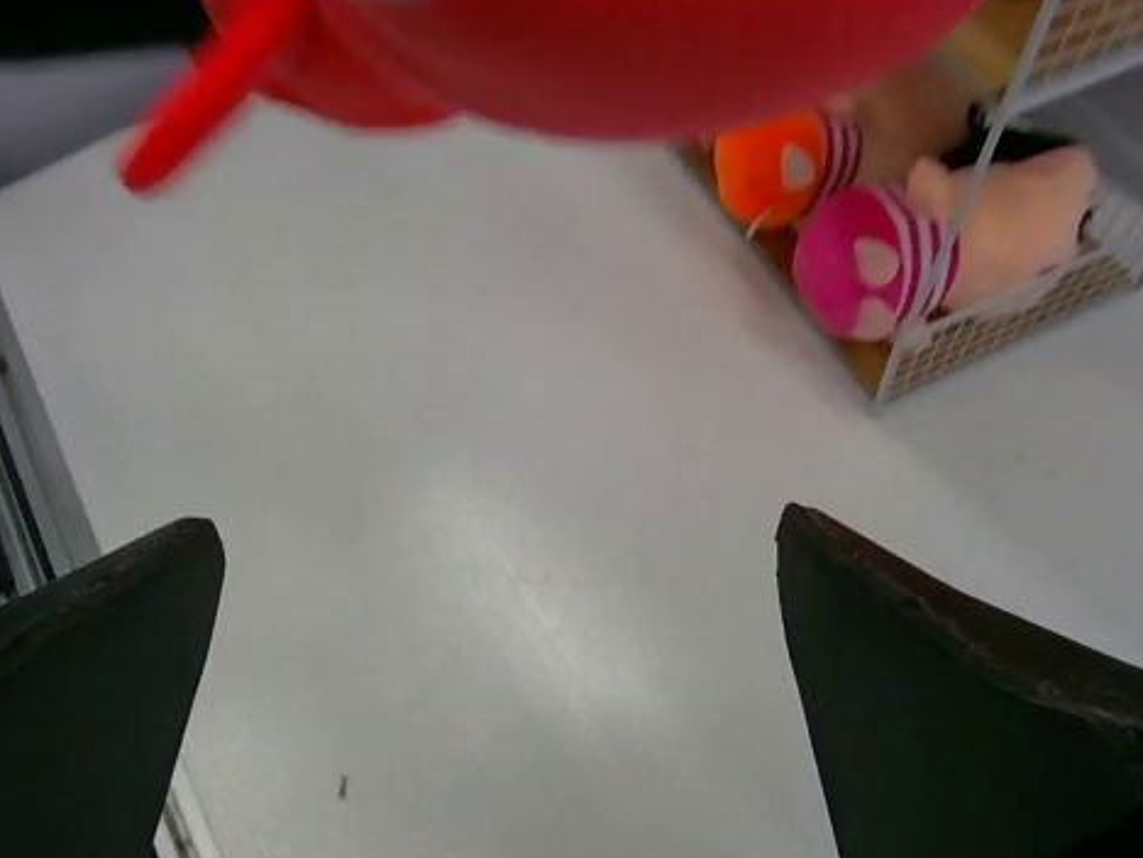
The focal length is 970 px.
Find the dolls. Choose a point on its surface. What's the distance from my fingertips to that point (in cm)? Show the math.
Where the fingertips would meet: at (496, 532), depth ≈ 14.9 cm
Dolls: at (892, 231), depth ≈ 51.4 cm
Forward = object depth − fingertip depth = 51.4 − 14.9 = 36.5 cm
Right of the fingertips ≈ 19.9 cm
Down from the fingertips ≈ -11.3 cm
Distance = √(forward² + right² + down²) = √(36.5² + 19.9² + (-11.3)²) = 43.1 cm
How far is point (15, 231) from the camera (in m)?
0.756
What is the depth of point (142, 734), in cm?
11.8
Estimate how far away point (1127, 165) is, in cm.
61.4
